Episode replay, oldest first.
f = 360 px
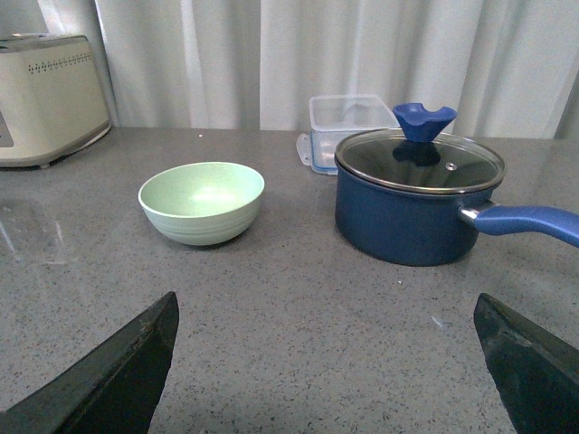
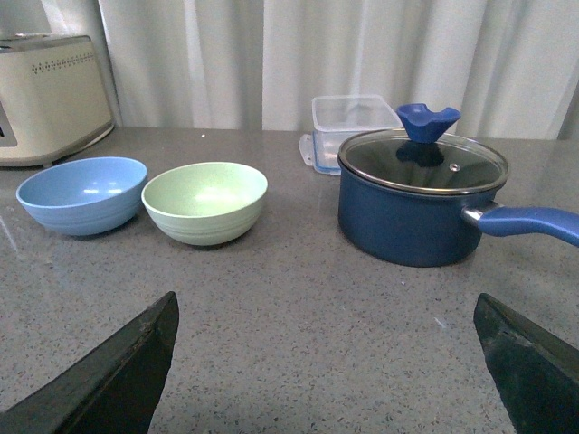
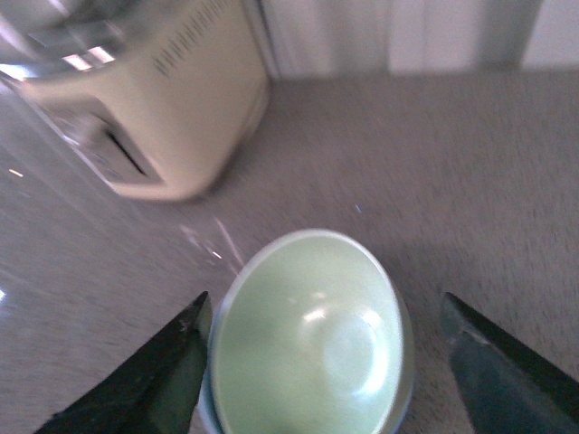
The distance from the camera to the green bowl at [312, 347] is 9.7 inches.
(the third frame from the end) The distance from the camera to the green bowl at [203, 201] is 17.7 inches.
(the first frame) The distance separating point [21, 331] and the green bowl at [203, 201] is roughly 8.9 inches.
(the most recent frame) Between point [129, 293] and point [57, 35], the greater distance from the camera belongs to point [129, 293].
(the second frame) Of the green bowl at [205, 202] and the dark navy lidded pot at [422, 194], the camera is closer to the dark navy lidded pot.
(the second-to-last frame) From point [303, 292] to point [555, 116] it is 27.0 inches.
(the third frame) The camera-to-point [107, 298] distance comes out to 14.1 inches.
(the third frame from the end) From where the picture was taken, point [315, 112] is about 28.0 inches away.
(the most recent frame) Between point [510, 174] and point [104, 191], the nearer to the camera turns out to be point [510, 174].
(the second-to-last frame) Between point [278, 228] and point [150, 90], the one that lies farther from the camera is point [150, 90].
